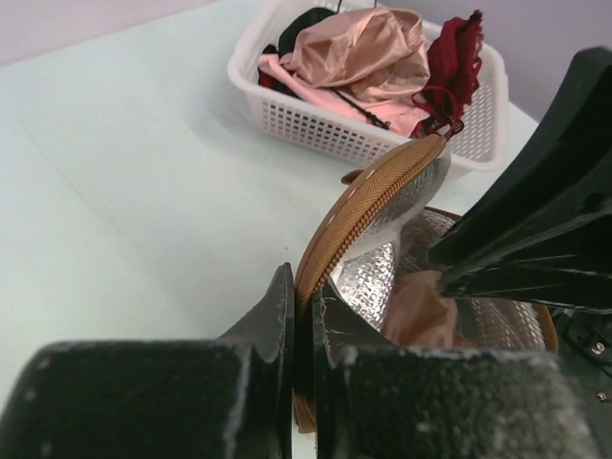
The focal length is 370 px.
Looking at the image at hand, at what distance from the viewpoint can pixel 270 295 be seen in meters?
0.111

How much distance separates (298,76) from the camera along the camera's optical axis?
48.7 centimetres

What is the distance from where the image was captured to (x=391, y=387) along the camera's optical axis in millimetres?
32

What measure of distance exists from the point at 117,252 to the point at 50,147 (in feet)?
0.571

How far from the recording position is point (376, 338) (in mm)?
80

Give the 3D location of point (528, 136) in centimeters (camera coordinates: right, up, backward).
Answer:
(37.7, 16.6, -63.8)

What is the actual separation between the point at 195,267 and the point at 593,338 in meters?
0.483

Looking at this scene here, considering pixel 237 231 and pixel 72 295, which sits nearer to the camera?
pixel 72 295

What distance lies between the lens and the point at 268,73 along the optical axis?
19.24 inches

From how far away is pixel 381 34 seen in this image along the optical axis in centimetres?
46.2

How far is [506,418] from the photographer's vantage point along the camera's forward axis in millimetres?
31

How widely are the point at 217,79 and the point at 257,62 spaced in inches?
4.21

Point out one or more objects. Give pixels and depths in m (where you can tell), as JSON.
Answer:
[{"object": "red-and-black garment", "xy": [454, 57], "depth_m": 0.459}, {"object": "pink satin garment", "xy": [363, 53], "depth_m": 0.468}, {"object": "white perforated basket", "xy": [335, 129], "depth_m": 0.458}, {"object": "brown zipper band", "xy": [363, 215]}]

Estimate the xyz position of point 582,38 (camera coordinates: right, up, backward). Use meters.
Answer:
(0.451, 0.320, -0.611)

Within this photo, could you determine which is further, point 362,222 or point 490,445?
point 362,222

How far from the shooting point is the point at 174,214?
1.457 ft

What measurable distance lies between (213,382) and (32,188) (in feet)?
1.658

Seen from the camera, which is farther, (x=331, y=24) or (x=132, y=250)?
(x=331, y=24)
